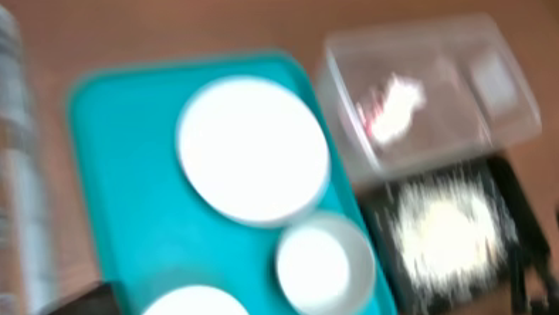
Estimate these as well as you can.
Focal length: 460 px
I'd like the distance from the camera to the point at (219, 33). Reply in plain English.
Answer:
Roughly 651 mm.
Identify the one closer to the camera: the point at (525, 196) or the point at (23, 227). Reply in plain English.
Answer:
The point at (23, 227) sits closer.
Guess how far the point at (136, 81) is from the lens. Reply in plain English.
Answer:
That's 583 mm.
